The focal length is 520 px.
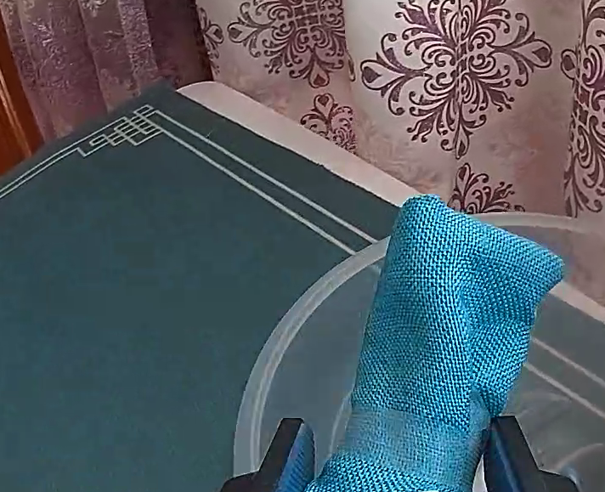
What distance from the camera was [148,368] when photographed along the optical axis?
0.824 ft

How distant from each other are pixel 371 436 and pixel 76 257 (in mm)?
286

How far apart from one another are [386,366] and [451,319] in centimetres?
1.7

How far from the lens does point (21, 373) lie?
26.2 centimetres

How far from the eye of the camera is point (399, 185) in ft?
1.094

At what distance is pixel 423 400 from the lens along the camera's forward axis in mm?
98

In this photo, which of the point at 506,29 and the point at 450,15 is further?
the point at 506,29

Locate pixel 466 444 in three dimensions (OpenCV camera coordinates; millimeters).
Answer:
(32, 40, 95)

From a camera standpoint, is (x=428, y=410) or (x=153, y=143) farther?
(x=153, y=143)

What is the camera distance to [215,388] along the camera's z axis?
0.774ft

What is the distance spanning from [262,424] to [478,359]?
0.103 metres

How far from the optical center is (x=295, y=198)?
33.5 cm

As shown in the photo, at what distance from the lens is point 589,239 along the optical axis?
0.226 meters

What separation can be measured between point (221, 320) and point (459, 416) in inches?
7.30

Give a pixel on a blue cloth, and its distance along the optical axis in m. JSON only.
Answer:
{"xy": [443, 376], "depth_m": 0.098}

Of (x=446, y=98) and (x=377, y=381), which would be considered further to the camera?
(x=446, y=98)

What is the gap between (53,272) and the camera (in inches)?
12.75

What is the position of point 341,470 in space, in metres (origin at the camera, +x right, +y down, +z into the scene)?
(0.007, 0.045, 0.099)
